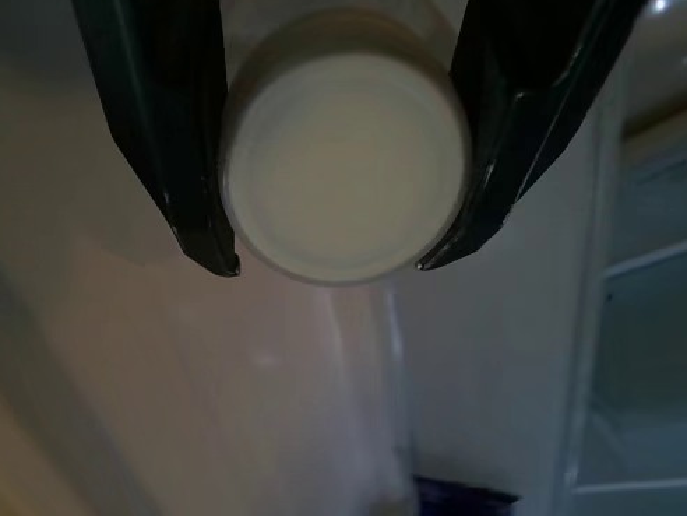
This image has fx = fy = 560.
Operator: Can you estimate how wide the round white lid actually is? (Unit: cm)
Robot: My estimate is 3.4 centimetres.
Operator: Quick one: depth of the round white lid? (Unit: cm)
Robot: Approximately 7.6 centimetres.
